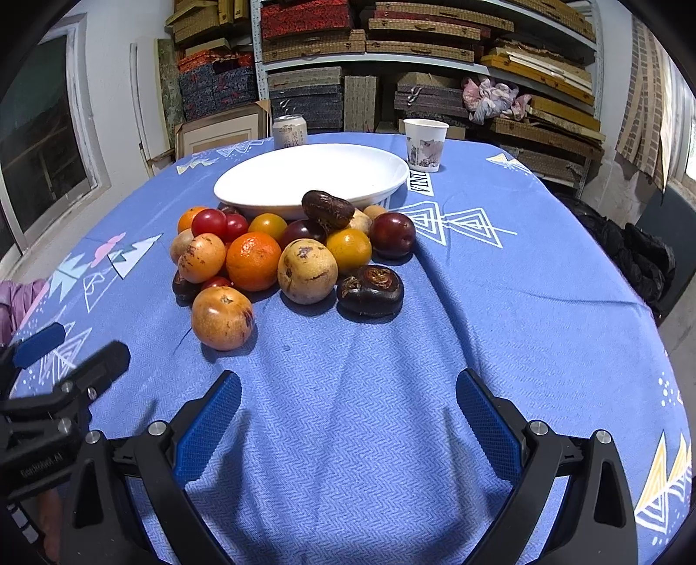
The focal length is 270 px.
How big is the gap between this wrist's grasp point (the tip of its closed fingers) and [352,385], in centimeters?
2.4

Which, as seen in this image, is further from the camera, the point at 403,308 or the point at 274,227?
the point at 274,227

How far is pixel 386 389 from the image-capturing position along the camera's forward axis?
0.146 m

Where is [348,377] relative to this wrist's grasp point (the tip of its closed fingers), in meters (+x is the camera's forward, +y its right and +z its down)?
(0.023, -0.002, 0.011)

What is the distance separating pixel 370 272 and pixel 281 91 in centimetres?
145.3

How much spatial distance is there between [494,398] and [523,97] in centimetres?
153.4

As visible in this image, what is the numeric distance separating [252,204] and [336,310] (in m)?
0.137

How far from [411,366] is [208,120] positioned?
1.657 metres

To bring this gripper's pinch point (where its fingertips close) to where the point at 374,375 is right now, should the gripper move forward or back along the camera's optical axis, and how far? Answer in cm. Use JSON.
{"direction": "forward", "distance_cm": 2.4}

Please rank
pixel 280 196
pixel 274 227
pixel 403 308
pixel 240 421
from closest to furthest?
pixel 240 421, pixel 403 308, pixel 274 227, pixel 280 196

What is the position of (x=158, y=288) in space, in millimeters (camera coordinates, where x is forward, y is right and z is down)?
(216, -188, -8)

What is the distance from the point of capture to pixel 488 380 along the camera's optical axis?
139 millimetres

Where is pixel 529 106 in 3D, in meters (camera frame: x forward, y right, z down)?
(0.839, 0.888, -0.940)

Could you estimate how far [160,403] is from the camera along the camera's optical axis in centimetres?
13.5

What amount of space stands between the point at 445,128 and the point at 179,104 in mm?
1756

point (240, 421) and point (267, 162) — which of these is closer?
point (240, 421)

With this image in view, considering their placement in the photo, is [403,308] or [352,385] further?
[403,308]

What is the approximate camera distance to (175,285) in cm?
19.2

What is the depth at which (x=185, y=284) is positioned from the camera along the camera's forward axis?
192 mm

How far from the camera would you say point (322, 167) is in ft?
1.283

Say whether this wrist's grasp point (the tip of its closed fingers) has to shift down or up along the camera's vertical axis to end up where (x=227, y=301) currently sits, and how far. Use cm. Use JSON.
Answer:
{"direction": "up", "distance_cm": 3.3}

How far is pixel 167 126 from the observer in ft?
3.637

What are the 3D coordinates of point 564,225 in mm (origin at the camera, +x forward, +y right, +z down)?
(280, 305, -101)

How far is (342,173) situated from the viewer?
36.8 centimetres

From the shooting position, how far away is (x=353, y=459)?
0.117 m

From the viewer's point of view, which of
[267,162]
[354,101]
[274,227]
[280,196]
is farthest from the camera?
[354,101]

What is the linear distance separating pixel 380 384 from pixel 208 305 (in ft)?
0.374
